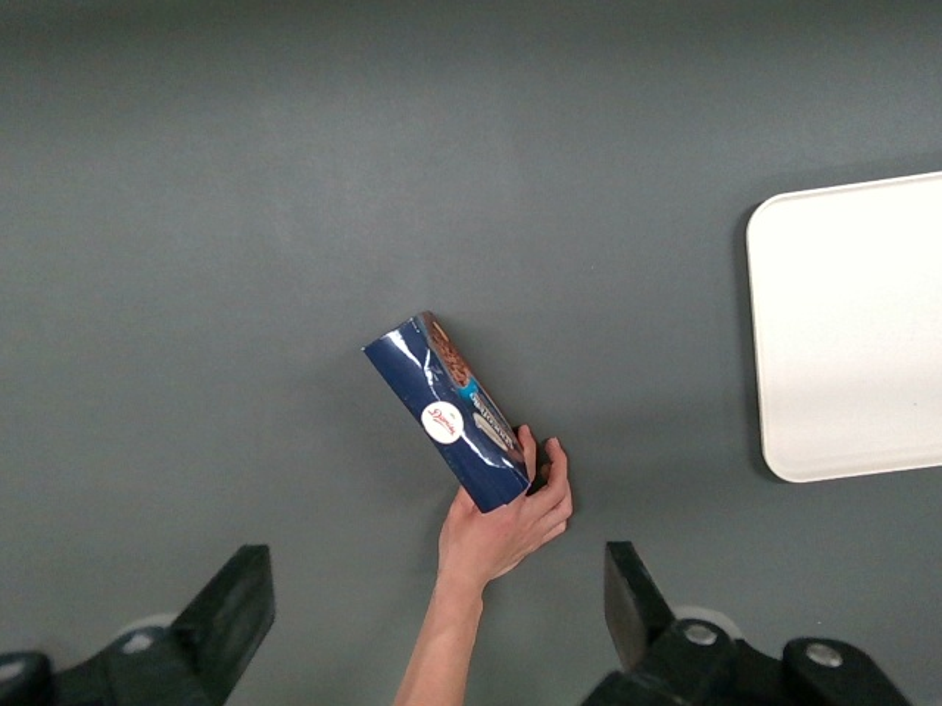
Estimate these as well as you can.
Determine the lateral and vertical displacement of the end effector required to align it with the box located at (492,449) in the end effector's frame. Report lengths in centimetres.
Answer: Go 2.5 cm to the right and 4.6 cm down.
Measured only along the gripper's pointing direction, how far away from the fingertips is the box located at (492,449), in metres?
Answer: Roughly 0.224 m.
